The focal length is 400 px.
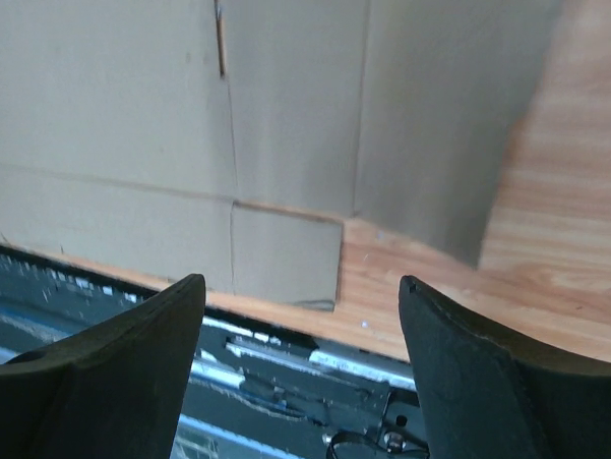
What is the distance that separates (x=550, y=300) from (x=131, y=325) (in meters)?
0.18

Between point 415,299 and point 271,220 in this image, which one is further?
point 271,220

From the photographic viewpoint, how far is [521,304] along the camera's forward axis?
0.18 meters

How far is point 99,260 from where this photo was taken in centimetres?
26.7

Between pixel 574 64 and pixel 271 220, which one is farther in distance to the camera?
pixel 271 220

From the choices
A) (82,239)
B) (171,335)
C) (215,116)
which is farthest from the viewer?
(82,239)

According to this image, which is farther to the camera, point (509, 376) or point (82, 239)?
point (82, 239)

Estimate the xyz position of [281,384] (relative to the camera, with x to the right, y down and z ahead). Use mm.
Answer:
(-17, 106, 271)

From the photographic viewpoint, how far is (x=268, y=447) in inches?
12.17

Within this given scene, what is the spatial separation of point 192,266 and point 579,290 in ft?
0.66

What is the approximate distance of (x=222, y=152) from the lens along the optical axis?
195 mm

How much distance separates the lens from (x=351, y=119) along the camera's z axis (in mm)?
168

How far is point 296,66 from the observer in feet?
0.54

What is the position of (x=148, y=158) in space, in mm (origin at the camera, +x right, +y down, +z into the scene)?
(-84, -38, 211)

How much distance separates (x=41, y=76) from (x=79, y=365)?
20.1 centimetres

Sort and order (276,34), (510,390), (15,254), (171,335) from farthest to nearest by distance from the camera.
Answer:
1. (15,254)
2. (276,34)
3. (171,335)
4. (510,390)

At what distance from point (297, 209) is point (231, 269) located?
0.06 m

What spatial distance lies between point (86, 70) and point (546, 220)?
22.5cm

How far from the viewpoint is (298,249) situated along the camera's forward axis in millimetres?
210

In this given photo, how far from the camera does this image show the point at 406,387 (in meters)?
0.24

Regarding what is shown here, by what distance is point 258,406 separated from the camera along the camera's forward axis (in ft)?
0.94

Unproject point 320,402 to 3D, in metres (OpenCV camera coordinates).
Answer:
(0.010, 0.117, 0.266)

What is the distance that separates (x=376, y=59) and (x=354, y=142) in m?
0.04
